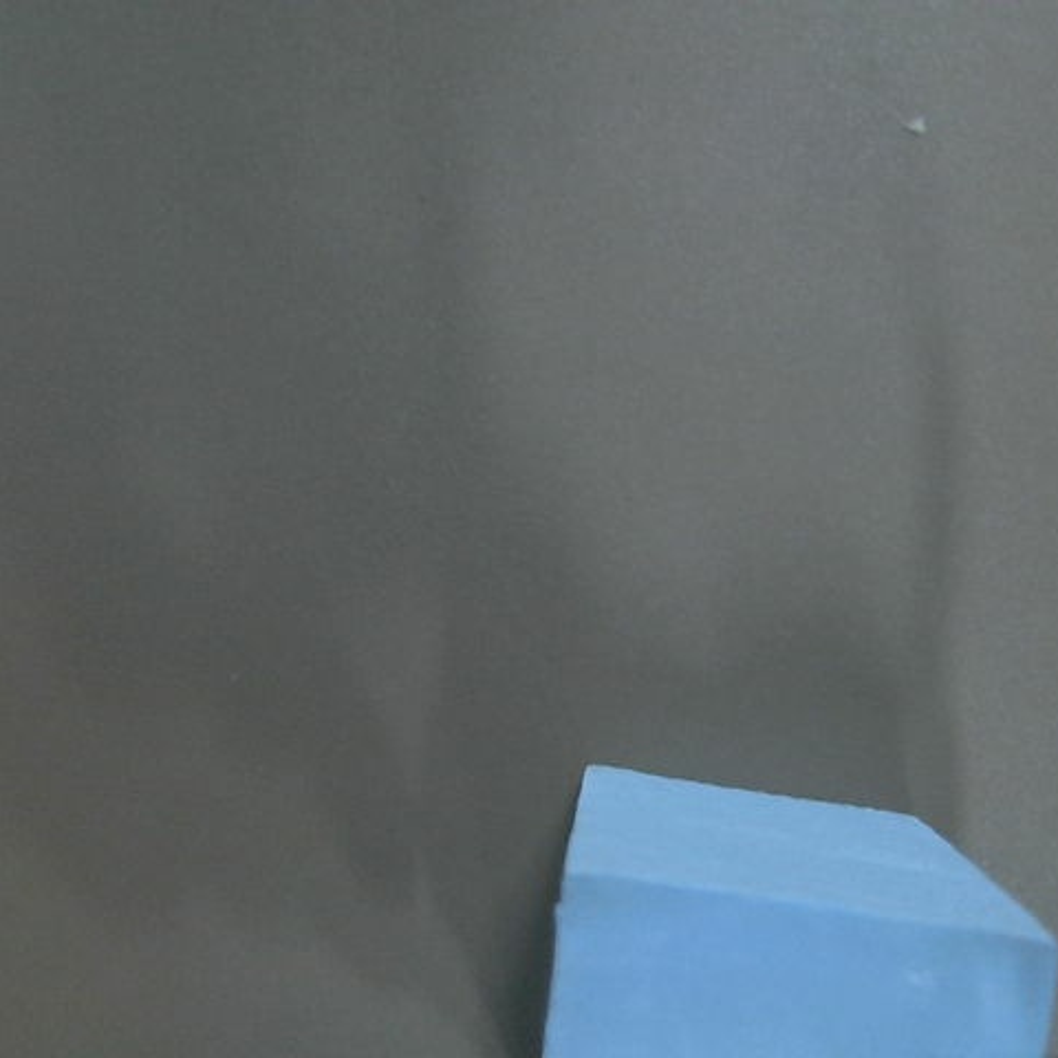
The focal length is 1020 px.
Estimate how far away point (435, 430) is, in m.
0.180
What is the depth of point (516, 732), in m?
0.181
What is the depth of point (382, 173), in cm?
17.9
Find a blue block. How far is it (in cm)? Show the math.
Position in the image: (735, 924)
Opposite edges: (558, 912), (1028, 912)
Apparent size = 1028 − 558 = 470 px
Physical size ≈ 6.0 cm
Distance = focal length × physical size / apparent size = 1020 × 6.0 / 470 = 13.0 cm
